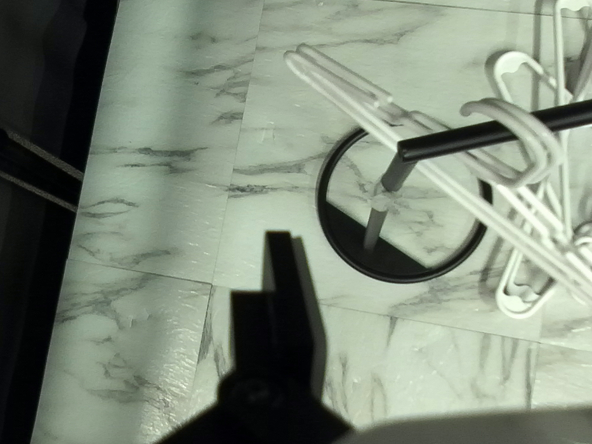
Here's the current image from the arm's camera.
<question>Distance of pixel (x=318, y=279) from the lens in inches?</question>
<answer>26.8</answer>
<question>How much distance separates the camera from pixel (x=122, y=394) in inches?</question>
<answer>26.4</answer>
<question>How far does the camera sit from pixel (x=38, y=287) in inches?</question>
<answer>32.4</answer>
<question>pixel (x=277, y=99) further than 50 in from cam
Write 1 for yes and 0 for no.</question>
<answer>0</answer>
